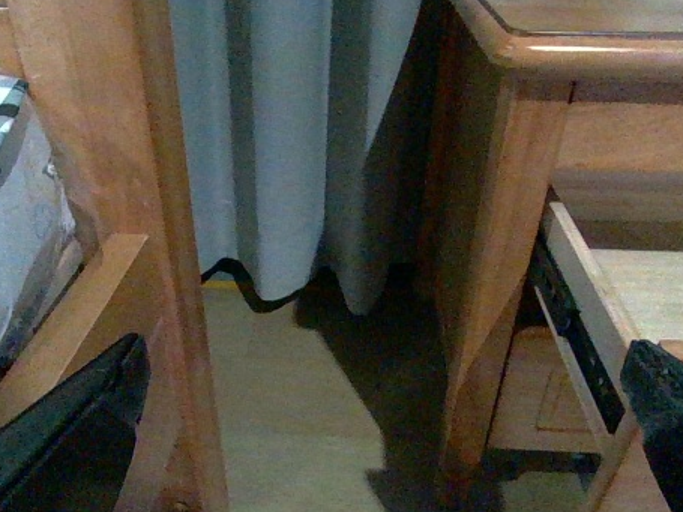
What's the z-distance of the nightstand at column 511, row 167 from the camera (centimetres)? Around 40.9 centimetres
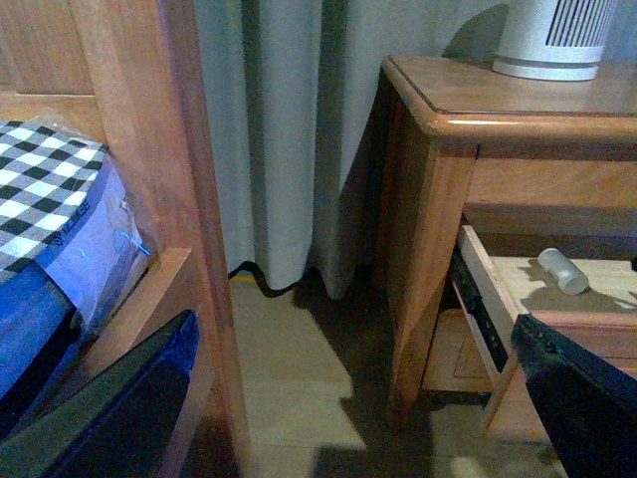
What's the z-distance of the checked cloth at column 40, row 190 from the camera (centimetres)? Around 23.8 centimetres
